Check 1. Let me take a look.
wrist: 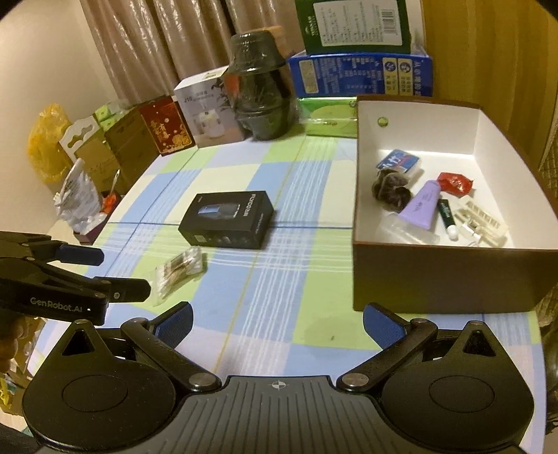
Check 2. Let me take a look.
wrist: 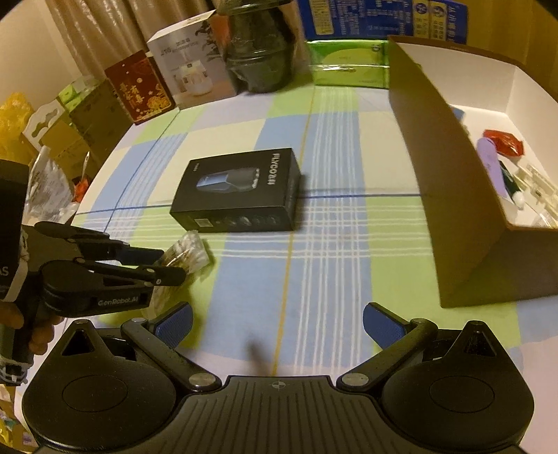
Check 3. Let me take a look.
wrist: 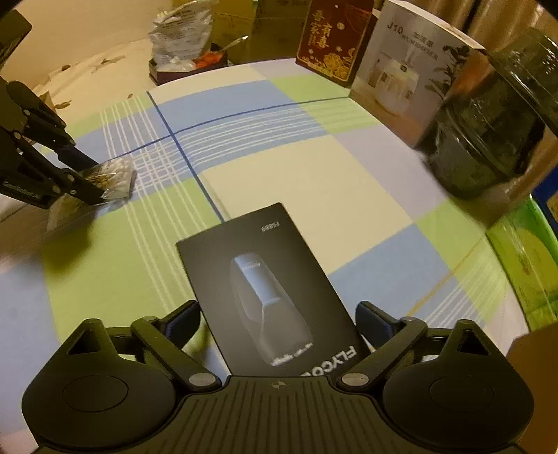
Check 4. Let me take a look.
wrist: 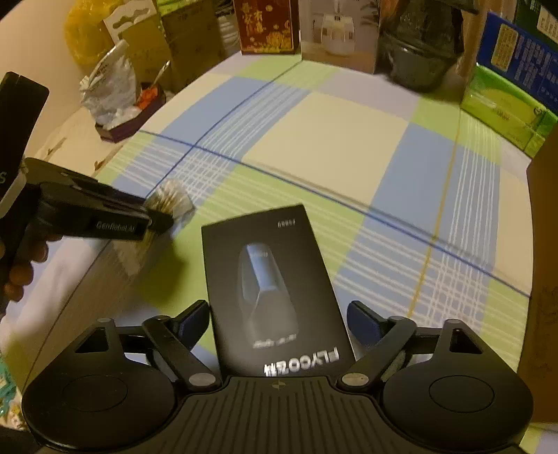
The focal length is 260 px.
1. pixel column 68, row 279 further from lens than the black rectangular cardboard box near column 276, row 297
Yes
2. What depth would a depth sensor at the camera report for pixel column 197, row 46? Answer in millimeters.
About 896 mm
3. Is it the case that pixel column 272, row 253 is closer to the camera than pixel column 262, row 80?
Yes
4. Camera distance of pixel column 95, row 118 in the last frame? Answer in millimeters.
About 775 mm
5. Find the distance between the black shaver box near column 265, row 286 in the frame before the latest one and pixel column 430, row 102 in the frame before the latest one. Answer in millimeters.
About 305 mm
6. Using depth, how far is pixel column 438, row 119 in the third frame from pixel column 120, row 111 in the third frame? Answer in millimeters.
About 400 mm
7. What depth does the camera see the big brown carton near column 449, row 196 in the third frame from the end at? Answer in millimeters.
About 168 mm
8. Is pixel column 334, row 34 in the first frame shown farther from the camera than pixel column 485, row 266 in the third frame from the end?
Yes
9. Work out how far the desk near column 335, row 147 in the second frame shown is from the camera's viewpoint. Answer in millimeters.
About 319 mm
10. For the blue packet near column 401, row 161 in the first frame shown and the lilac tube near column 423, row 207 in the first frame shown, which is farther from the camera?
The blue packet
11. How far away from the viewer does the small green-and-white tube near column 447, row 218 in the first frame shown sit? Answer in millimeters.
About 312 mm
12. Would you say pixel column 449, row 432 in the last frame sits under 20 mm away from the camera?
No
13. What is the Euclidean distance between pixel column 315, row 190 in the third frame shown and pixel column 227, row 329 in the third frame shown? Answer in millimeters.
About 160 mm
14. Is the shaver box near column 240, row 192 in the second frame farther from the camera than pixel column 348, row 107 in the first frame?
No
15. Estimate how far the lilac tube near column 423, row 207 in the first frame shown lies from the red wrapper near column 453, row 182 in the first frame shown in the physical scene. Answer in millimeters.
About 98 mm
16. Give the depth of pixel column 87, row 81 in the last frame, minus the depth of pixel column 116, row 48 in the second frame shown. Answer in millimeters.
-405 mm
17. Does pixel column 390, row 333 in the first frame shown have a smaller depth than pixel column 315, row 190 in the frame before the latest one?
Yes
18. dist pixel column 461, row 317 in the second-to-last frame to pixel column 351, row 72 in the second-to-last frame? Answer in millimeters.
About 377 mm
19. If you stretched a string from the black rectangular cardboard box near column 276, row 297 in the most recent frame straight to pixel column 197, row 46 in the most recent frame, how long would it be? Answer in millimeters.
About 1237 mm
